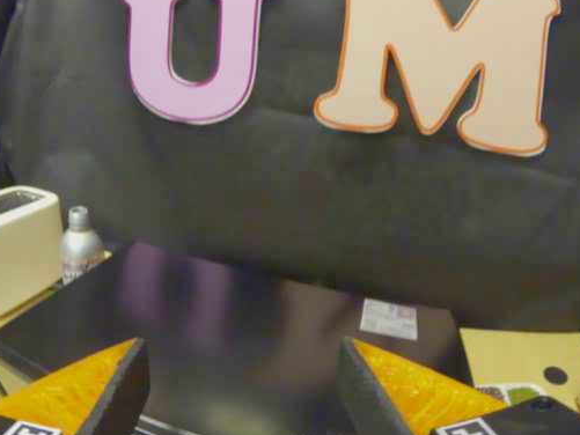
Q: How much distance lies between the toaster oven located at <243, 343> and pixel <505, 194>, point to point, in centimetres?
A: approximately 46.0 centimetres
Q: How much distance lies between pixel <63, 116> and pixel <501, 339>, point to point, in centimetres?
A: approximately 94.4 centimetres
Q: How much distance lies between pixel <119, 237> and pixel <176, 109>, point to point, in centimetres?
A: approximately 33.5 centimetres
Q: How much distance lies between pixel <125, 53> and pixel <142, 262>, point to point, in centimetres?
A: approximately 49.9 centimetres
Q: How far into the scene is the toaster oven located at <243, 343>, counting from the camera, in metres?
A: approximately 0.242 metres
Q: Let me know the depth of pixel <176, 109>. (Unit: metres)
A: approximately 0.610 metres
